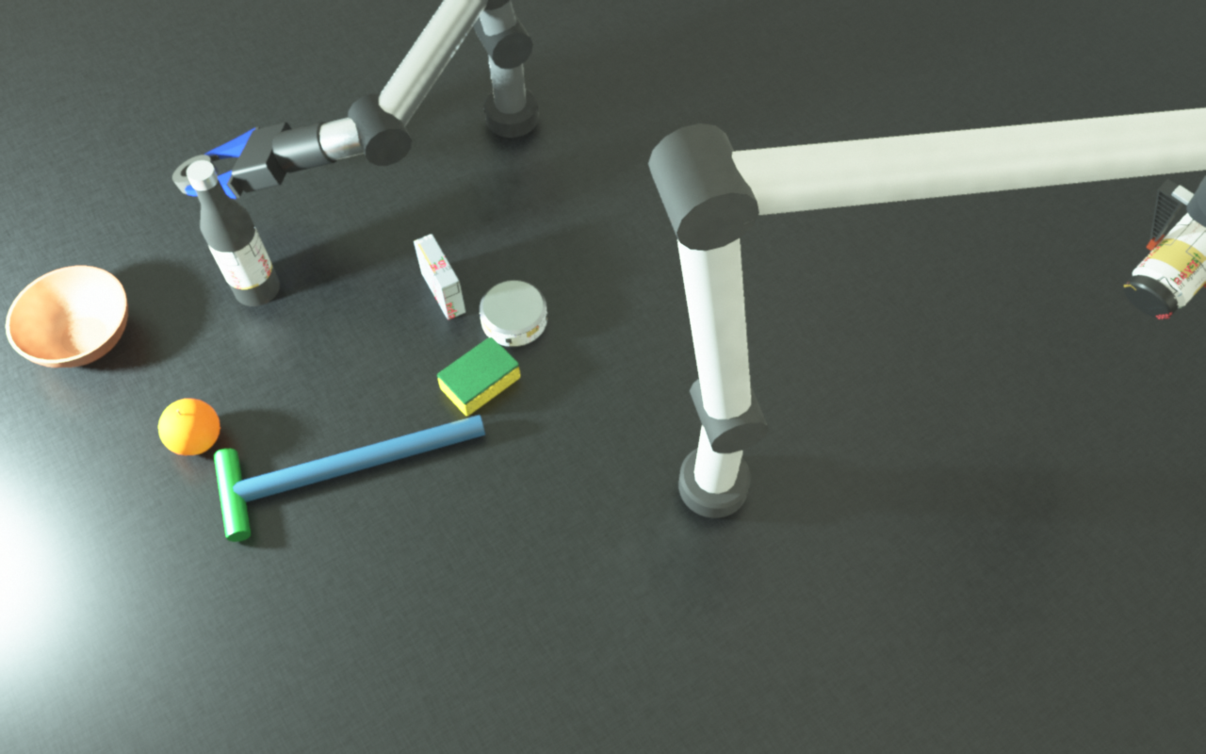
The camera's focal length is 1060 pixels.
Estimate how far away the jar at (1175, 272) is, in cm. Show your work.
True span: about 5.9 cm
Edge pixels: (1152, 250), (1196, 291)
Span in pixels = sqrt((1196 - 1152)^2 + (291 - 250)^2) = 60 px
Distance from the camera = focal length * true span / span in pixels = 1060 * 5.9 / 60 = 104.2 cm
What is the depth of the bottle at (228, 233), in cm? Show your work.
True span: about 5.8 cm
Edge pixels: (207, 244), (251, 222)
Span in pixels = sqrt((251 - 207)^2 + (244 - 222)^2) = 49 px
Distance from the camera = focal length * true span / span in pixels = 1060 * 5.8 / 49 = 125.5 cm
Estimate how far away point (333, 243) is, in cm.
145.6
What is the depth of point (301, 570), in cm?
121.7
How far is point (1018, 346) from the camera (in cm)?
136.8
